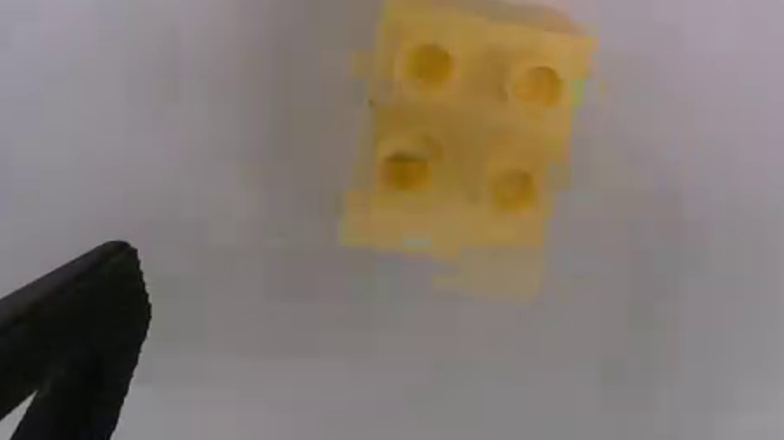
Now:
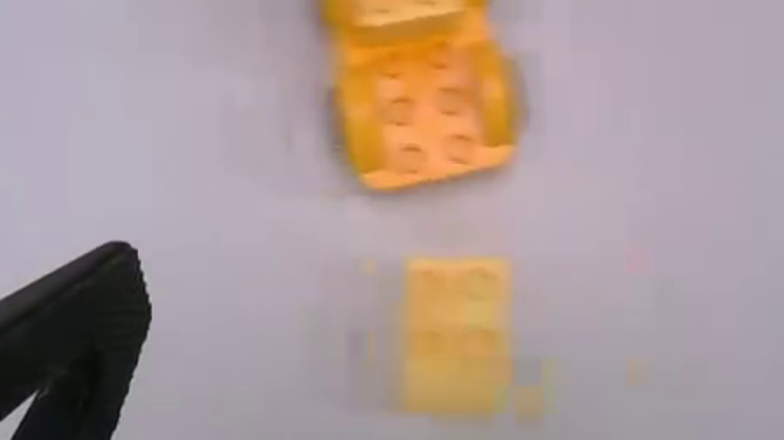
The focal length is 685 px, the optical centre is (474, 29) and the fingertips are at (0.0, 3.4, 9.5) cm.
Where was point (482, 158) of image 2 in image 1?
out of view
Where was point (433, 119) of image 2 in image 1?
out of view
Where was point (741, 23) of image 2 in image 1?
out of view
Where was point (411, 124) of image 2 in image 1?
out of view
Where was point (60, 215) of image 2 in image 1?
out of view
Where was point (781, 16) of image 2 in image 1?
out of view
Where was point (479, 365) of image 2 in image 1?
[495, 218]
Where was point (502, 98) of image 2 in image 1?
out of view
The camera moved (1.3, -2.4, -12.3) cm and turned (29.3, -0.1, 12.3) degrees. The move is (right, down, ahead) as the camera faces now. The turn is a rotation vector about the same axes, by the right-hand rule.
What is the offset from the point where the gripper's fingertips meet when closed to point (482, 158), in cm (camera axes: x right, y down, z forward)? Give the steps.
Same point in image 1: out of view, so can't triangulate
Depth ≈ 22.0 cm
Right of the camera = (x − centre x) × depth / focal length = (482 − 474) × 22.0 / 685 = 0.3 cm
Down from the camera = (y − centre y) × depth / focal length = (158 − 29) × 22.0 / 685 = 4.1 cm
From the fingertips = (right, down, depth) − fingertips = (0.3, 4.1, 22.0) − (0.0, 3.4, 9.5) = (0.3, 0.7, 12.5) cm
Is that point where the fingertips would close? no
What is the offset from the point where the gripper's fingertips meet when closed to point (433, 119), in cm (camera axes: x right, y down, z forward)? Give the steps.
Same point in image 1: out of view, so can't triangulate
Depth ≈ 22.0 cm
Right of the camera = (x − centre x) × depth / focal length = (433 − 474) × 22.0 / 685 = -1.3 cm
Down from the camera = (y − centre y) × depth / focal length = (119 − 29) × 22.0 / 685 = 2.9 cm
From the fingertips = (right, down, depth) − fingertips = (-1.3, 2.9, 22.0) − (0.0, 3.4, 9.5) = (-1.3, -0.5, 12.5) cm
Is that point where the fingertips would close? no
